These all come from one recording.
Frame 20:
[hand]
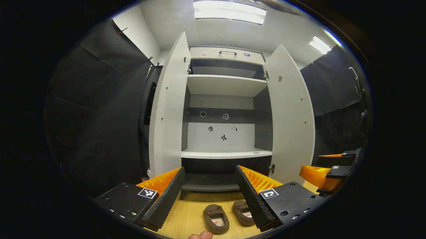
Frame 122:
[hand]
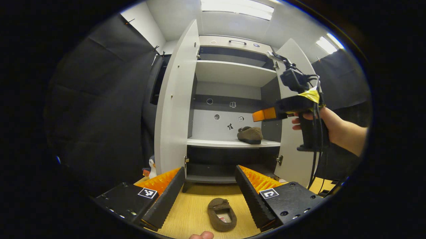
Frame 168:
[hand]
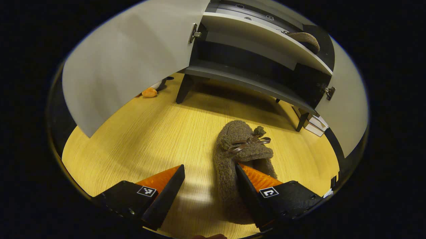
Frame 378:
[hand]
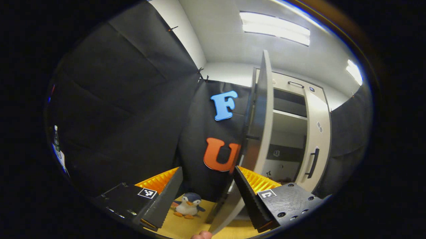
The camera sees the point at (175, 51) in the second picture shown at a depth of 197 millimeters.
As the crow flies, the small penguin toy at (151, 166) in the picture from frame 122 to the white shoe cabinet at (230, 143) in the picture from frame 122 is 379 millimeters.
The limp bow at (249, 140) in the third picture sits 153 millimeters from the camera.
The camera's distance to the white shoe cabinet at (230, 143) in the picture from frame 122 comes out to 412 millimeters.
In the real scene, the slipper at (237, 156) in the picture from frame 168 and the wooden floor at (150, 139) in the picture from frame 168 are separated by 171 millimeters, point to point.
